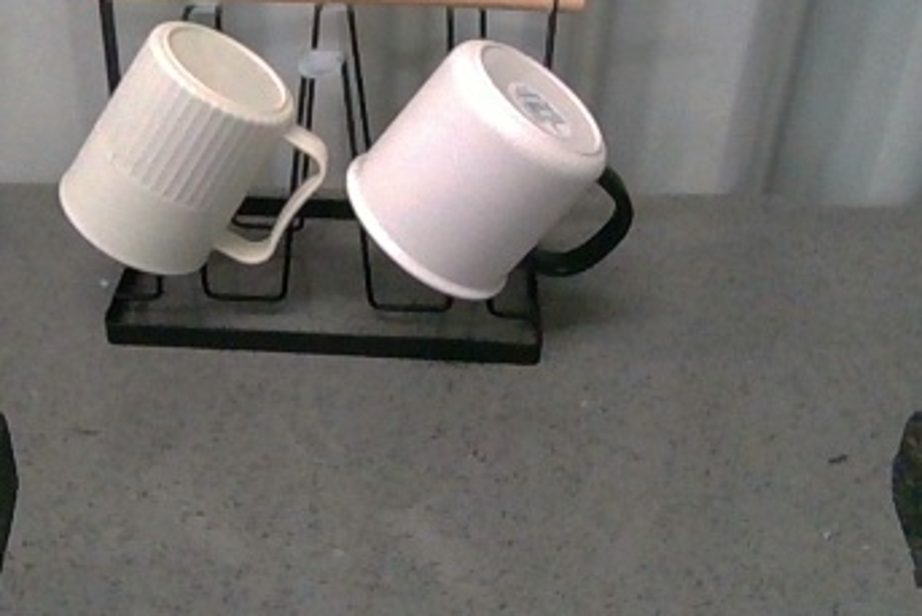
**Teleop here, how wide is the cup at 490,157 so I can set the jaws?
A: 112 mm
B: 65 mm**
A

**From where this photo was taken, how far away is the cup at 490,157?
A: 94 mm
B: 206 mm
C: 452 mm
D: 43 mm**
C

